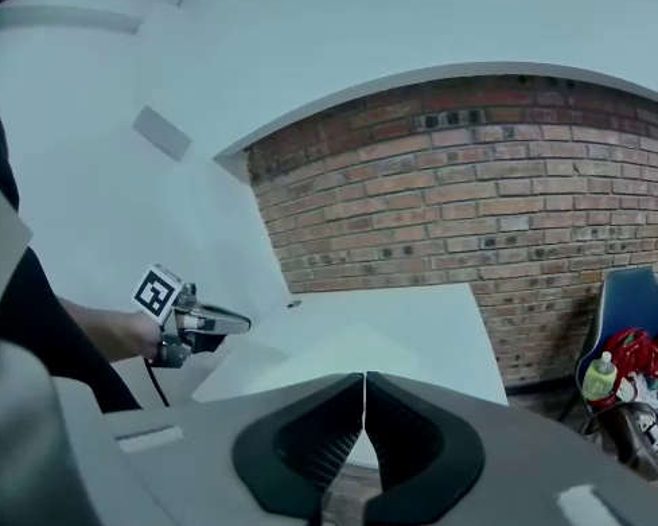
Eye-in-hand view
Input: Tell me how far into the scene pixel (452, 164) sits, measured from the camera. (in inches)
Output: approximately 20.4 inches
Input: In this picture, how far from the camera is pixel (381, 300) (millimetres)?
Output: approximately 706 millimetres
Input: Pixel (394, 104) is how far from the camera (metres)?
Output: approximately 0.521 metres
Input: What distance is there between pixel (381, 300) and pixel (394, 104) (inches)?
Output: approximately 26.1 inches
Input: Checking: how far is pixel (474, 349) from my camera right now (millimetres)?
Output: approximately 373 millimetres
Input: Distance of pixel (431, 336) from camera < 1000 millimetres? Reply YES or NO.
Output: YES
